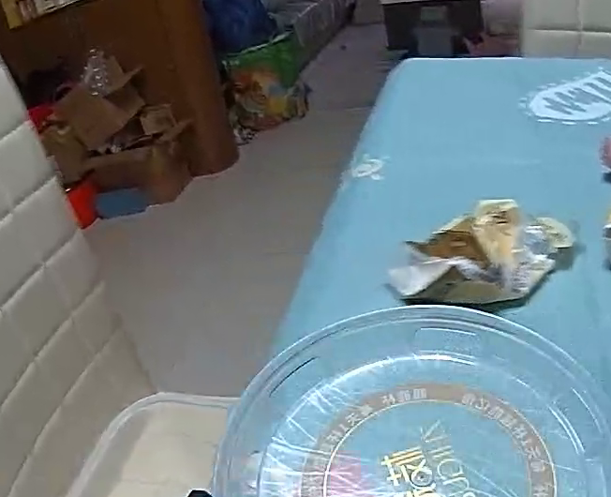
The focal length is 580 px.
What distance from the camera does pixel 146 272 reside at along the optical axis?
1873mm

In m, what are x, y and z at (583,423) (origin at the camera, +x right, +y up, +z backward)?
(0.060, -0.037, -0.110)

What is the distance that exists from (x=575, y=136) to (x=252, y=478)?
1.256 ft

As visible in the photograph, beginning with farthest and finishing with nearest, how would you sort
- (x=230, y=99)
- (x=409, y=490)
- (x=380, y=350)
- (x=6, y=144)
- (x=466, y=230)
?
(x=230, y=99) → (x=6, y=144) → (x=466, y=230) → (x=380, y=350) → (x=409, y=490)

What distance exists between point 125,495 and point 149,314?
1215mm

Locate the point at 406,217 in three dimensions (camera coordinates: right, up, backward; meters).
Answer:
(0.060, 0.019, -0.345)

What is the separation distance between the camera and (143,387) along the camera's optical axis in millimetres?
674

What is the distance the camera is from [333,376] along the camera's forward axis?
131mm

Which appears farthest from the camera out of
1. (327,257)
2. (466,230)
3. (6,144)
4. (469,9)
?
(469,9)

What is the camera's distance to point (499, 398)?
119mm

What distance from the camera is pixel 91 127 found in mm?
2132

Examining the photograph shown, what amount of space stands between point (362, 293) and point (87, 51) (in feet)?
7.50

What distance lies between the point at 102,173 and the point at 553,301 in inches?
88.11

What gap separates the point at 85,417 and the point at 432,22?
9.815 ft

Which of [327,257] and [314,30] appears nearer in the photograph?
[327,257]

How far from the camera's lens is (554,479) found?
104mm

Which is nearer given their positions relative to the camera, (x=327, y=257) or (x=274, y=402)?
(x=274, y=402)

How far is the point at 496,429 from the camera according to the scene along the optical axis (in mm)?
115

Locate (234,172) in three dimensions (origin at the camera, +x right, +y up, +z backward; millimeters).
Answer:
(-297, 317, -2369)

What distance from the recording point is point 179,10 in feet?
6.80

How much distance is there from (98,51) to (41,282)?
6.343ft

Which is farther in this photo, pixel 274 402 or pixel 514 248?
pixel 514 248

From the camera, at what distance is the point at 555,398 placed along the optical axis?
0.12m
